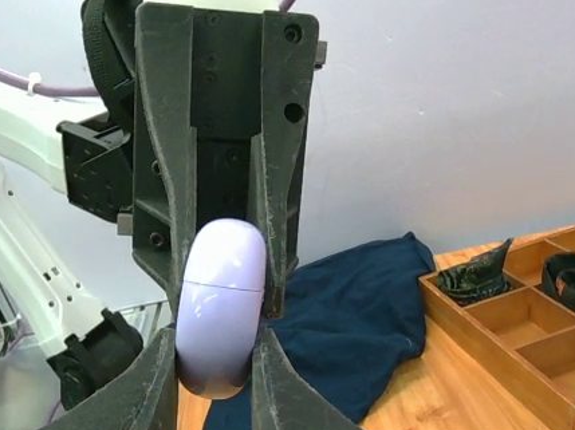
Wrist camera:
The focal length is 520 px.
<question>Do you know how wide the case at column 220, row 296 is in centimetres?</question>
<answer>Around 2.0 centimeters.</answer>
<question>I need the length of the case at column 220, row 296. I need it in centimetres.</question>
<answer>Around 4.6 centimeters.</answer>
